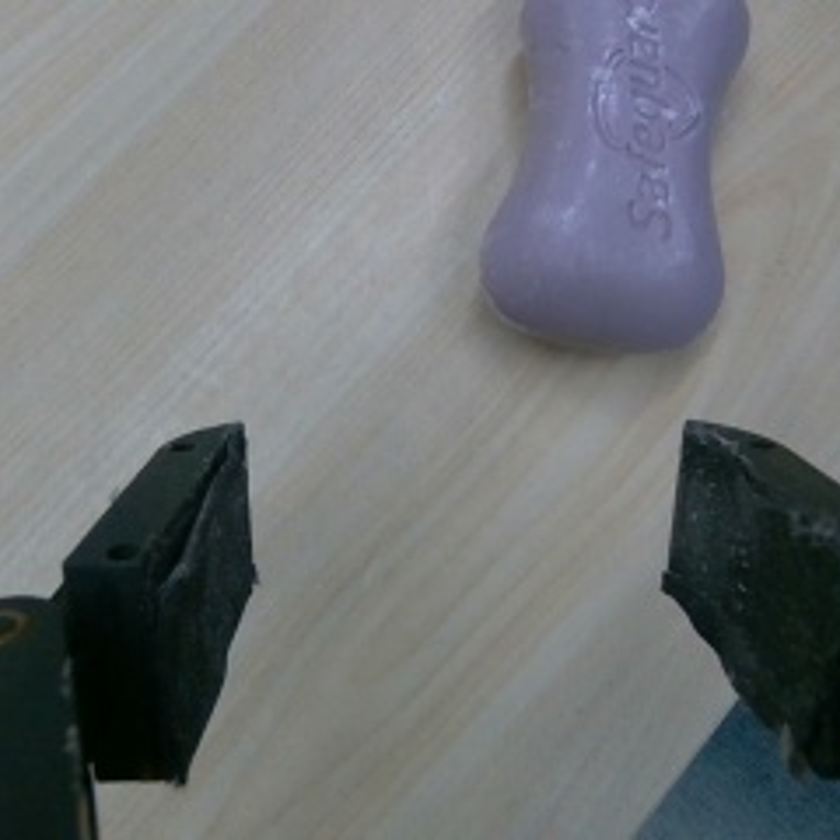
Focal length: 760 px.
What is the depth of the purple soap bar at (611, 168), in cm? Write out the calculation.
True size ≈ 3.8 cm
Endpoints: (521, 159), (709, 178)
Size in the image = √((709 − 521)² + (178 − 159)²) = 189 px
Distance from the camera = focal length × true size ÷ size in the image = 760 × 3.8 ÷ 189 = 15.3 cm
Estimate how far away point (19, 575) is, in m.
0.166
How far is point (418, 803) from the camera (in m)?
0.159
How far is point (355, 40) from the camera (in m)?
0.190
